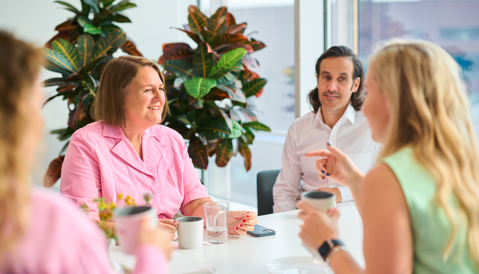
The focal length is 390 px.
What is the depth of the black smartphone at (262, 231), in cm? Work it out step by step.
Edge pixels: (246, 232), (275, 233)
Actual span across the line of sight ~ 11.5 cm
Span in pixels = sqrt((275 - 246)**2 + (233 - 232)**2) = 29 px
Depth = focal length * actual span / span in pixels = 390 * 11.5 / 29 = 154.7 cm
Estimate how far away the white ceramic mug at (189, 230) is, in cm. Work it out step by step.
Edge pixels: (189, 216), (189, 248)
Actual span across the line of sight ~ 11.7 cm
Span in pixels = 248 - 216 = 32 px
Depth = focal length * actual span / span in pixels = 390 * 11.7 / 32 = 142.6 cm
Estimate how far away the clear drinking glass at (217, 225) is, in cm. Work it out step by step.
Edge pixels: (216, 201), (216, 243)
Actual span across the line of sight ~ 16.0 cm
Span in pixels = 243 - 201 = 42 px
Depth = focal length * actual span / span in pixels = 390 * 16.0 / 42 = 148.6 cm
